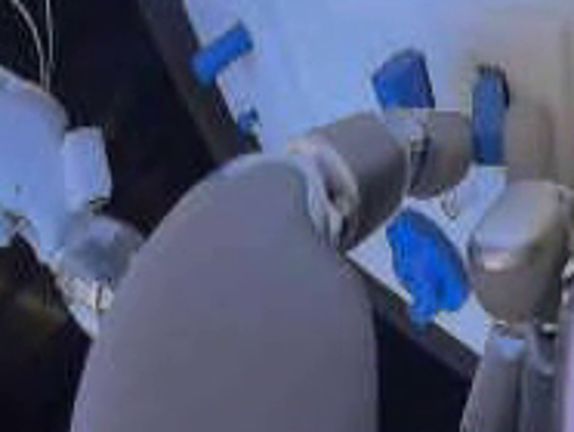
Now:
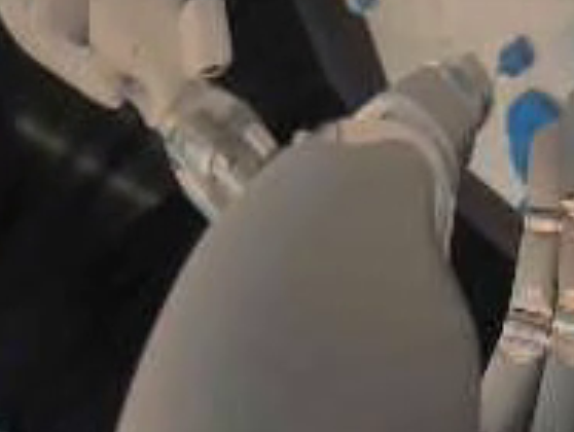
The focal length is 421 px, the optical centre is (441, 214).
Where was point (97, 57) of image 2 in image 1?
out of view
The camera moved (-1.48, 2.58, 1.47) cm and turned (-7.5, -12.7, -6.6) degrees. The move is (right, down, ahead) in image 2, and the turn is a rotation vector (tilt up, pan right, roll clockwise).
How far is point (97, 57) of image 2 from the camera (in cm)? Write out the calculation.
Same point in image 1: out of view, so can't triangulate
Depth ~ 25.7 cm
